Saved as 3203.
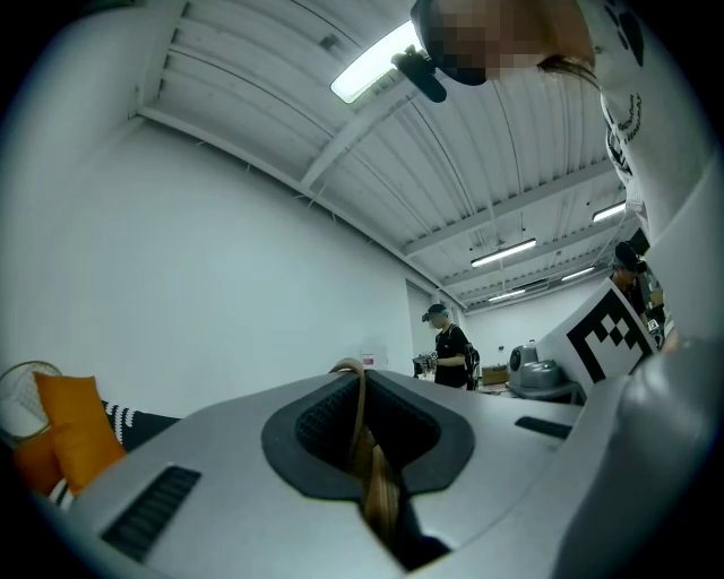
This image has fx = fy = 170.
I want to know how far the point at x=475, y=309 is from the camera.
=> 5.06 m
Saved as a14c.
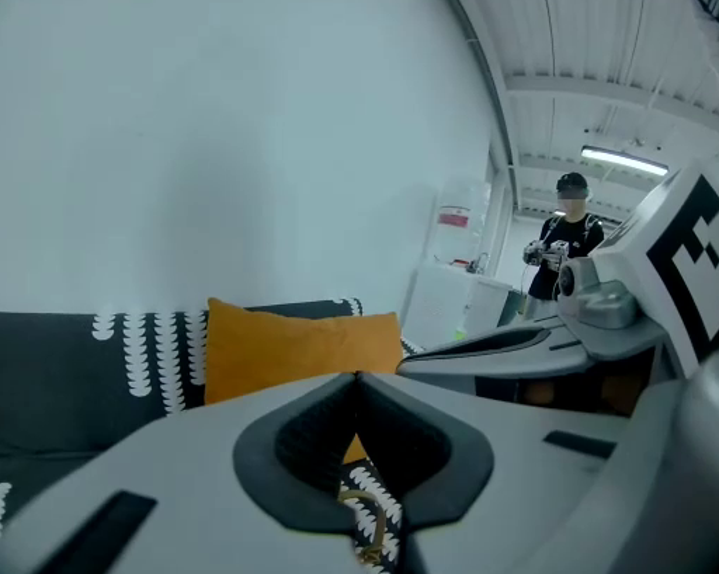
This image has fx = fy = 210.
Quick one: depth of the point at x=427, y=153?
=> 1.04 m
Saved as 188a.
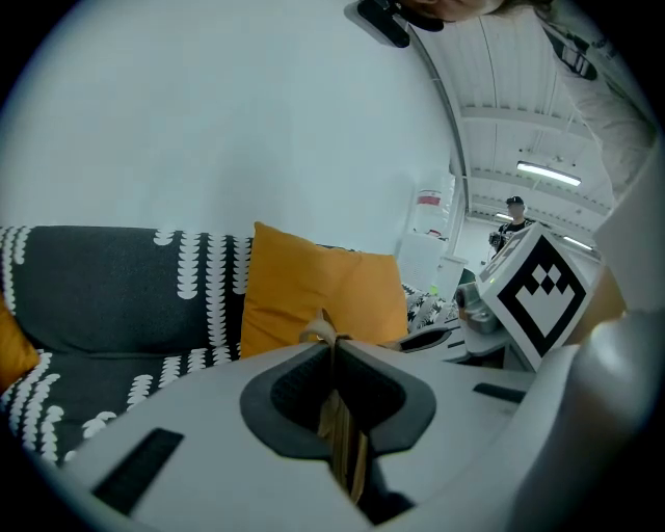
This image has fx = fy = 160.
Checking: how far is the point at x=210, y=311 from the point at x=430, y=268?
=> 1.23 m
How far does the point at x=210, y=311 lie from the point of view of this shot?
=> 0.35 m
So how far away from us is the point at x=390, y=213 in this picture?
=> 1.02 m
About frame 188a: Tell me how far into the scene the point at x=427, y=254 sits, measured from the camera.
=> 1.03 m
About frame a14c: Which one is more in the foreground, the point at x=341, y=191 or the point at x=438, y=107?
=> the point at x=341, y=191
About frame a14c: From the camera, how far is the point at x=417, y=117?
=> 0.88 m
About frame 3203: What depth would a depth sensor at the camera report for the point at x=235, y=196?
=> 1.23 m
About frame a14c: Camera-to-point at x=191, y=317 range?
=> 0.44 m
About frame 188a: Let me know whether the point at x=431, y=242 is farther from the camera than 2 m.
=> no
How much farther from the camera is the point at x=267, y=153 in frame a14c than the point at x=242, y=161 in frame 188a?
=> 0.09 m
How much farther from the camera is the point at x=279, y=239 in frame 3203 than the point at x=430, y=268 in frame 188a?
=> 0.47 m
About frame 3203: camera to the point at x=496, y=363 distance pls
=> 4.55 m
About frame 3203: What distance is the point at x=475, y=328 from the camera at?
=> 5.27 m
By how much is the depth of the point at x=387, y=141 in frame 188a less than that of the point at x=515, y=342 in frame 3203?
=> 3.56 m
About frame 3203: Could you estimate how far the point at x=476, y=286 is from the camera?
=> 4.59 m
